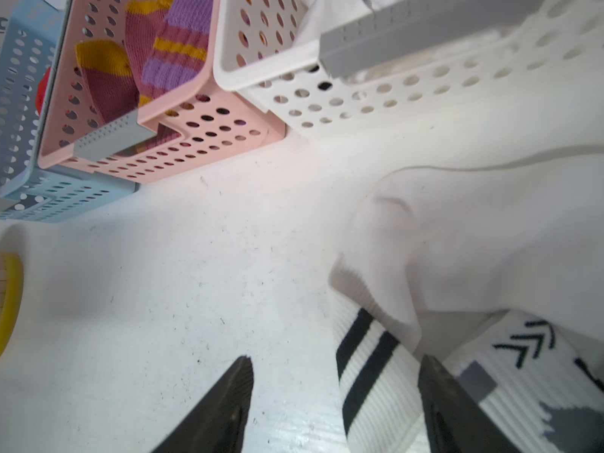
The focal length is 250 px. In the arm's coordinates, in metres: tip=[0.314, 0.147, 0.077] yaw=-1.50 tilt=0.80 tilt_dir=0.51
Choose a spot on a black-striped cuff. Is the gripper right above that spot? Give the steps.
Black-striped cuff: at (374, 392)
Going straight down, the gripper lands at: (368, 347)
Error right in the image: about 0.002 m
Error up in the image: about -0.020 m
Image right, in the arm's axes = (cos(yaw), sin(yaw)) = (cos(-1.50), sin(-1.50)) = (0.071, -0.997)
Image up, in the arm's axes = (-sin(yaw), cos(yaw)) = (0.997, 0.071)
Move = error right * image right + error up * image up = 0.002 * (0.071, -0.997) + (-0.020) * (0.997, 0.071) = (-0.020, -0.003) m
New position = tip + move = (0.314, 0.147) + (-0.020, -0.003) = (0.294, 0.144) m
Length of the move = sqrt((-0.020)^2 + (-0.003)^2) = 0.02022 m
Lined up (within 0.02 m)? 0.02022 >= 0.02, so no
